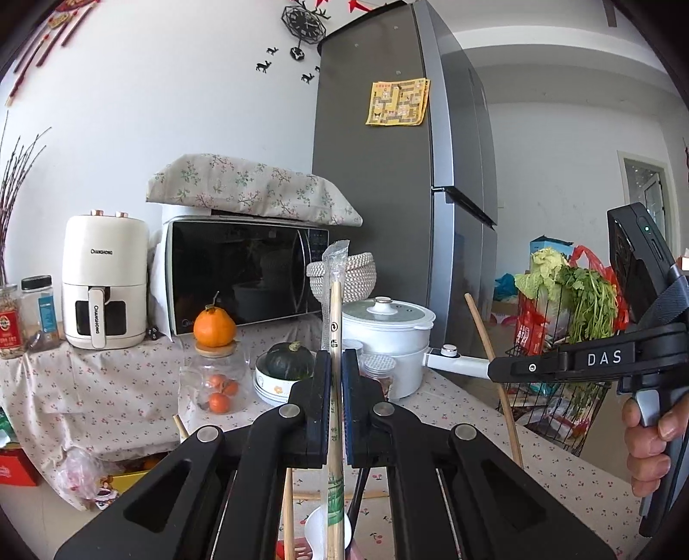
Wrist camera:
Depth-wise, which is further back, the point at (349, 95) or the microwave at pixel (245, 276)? point at (349, 95)
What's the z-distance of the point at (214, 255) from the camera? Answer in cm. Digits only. 53.6
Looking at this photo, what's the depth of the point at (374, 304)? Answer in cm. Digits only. 62.8
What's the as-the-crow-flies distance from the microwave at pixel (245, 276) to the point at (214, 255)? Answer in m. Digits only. 0.098
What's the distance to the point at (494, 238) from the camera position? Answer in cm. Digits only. 132.1
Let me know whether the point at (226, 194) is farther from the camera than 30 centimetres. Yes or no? Yes
